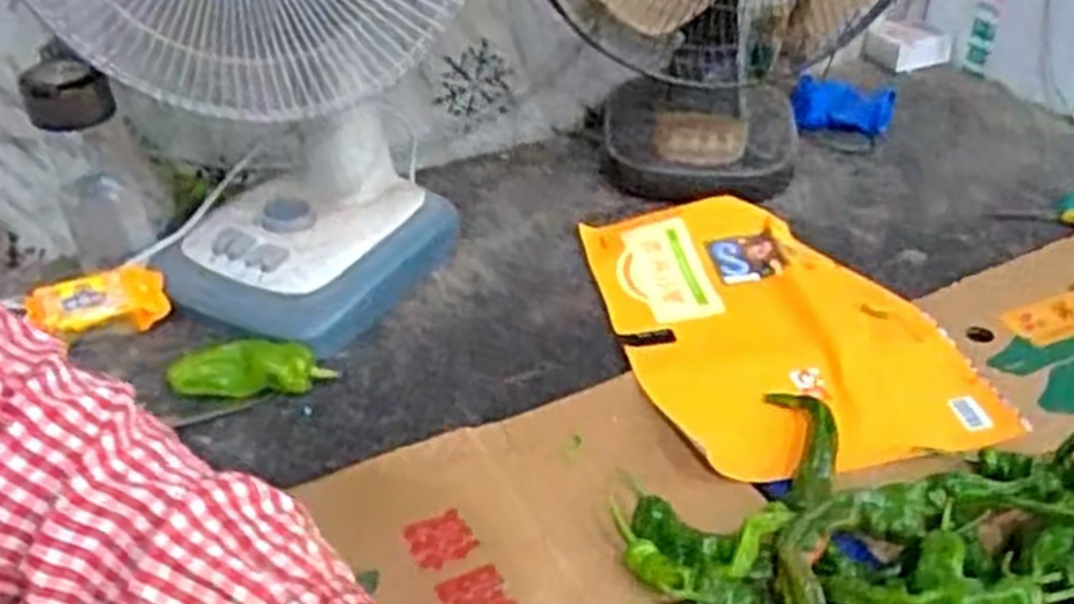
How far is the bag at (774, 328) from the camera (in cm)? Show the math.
Endpoints: (578, 227), (1027, 429)
True size: about 41.7 cm
Apparent size = sqrt((1027 - 578)^2 + (429 - 227)^2) = 492 px
Focal length: about 1010 px
Depth = focal length * true size / apparent size = 1010 * 41.7 / 492 = 85.6 cm
